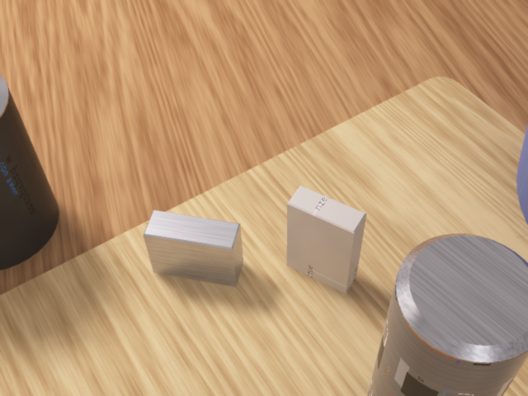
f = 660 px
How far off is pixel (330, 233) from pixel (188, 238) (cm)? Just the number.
8

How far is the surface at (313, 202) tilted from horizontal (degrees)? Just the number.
0

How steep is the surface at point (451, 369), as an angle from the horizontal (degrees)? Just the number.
90

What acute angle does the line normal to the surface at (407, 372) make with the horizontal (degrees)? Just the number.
0

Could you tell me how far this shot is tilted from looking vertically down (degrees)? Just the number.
39

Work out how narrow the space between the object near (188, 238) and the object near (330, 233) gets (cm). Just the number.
3

